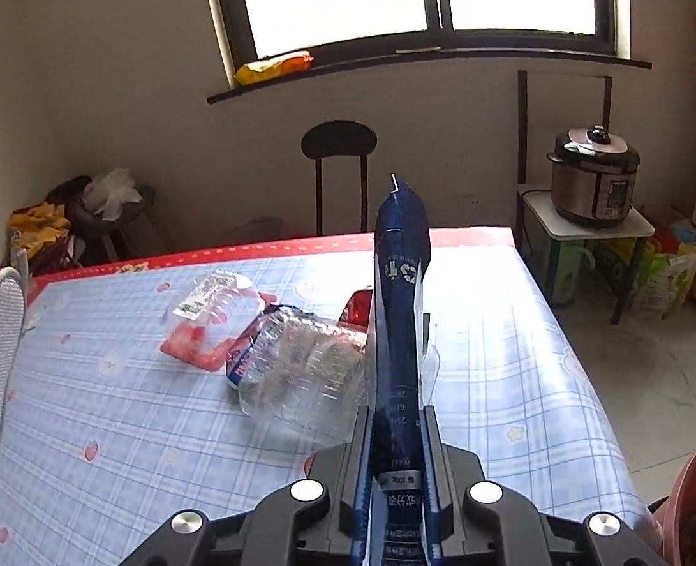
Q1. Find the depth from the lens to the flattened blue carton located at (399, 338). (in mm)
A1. 119 mm

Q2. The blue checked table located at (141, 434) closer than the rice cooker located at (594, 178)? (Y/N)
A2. Y

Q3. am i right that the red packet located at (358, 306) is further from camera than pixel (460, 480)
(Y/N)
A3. Y

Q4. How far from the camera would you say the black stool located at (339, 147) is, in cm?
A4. 114.8 cm

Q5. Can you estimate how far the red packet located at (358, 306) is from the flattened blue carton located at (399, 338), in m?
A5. 0.302 m

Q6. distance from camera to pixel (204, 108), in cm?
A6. 124.7 cm

